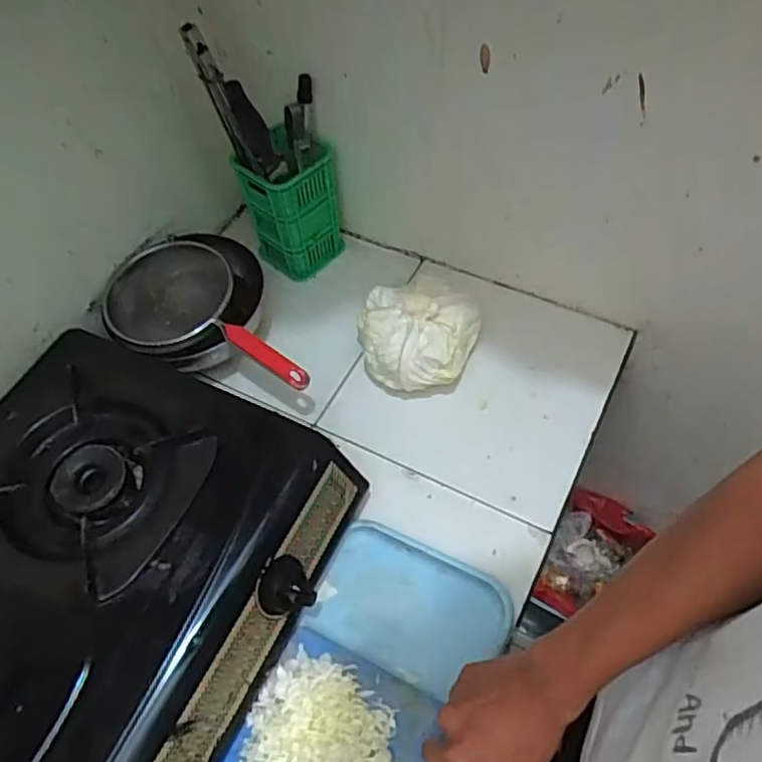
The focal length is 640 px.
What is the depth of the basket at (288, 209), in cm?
88.3
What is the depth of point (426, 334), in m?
0.742
